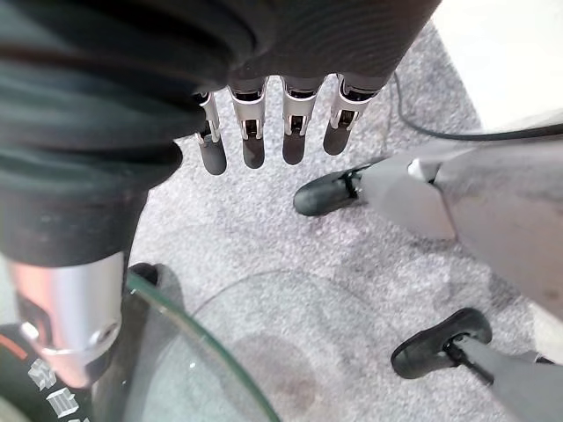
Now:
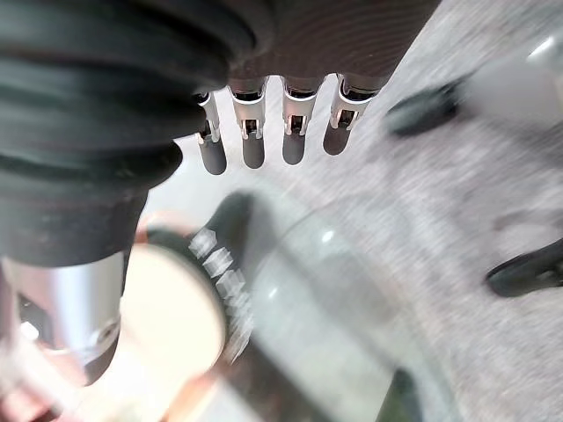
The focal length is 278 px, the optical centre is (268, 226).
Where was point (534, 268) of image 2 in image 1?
[431, 348]
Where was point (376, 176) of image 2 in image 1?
[288, 252]
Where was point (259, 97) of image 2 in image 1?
on the gripper
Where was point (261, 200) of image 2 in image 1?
[172, 273]
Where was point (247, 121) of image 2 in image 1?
on the gripper
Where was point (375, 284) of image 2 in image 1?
[290, 369]
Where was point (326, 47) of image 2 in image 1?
on the gripper
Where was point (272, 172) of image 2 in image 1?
[182, 244]
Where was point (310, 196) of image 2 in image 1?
[224, 271]
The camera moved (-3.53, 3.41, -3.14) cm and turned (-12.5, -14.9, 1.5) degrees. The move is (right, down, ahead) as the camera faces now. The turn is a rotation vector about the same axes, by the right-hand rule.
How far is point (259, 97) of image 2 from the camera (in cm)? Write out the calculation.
Match in image 1: it moves with the camera, so can't triangulate
Depth by eye ≈ 12.4 cm
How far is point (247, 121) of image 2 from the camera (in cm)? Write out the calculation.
Match in image 1: it moves with the camera, so can't triangulate
Depth by eye ≈ 14.0 cm
